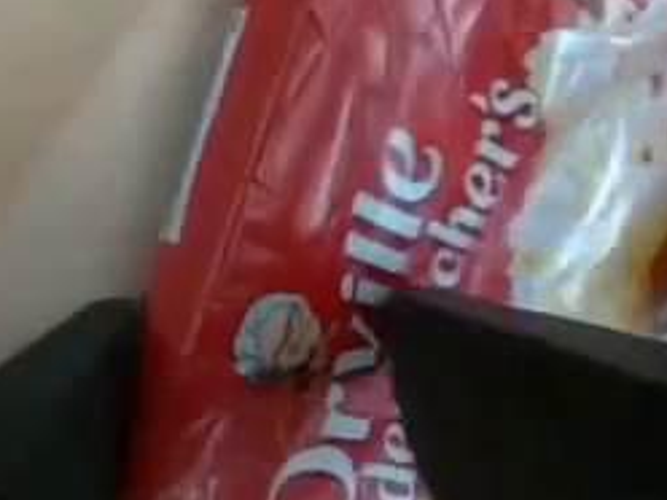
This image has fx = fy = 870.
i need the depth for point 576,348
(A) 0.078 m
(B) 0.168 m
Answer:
(A) 0.078 m
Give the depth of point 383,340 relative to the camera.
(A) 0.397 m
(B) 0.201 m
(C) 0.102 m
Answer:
(C) 0.102 m
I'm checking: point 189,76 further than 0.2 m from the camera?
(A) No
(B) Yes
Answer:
(A) No
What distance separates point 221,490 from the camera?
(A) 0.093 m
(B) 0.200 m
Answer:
(A) 0.093 m
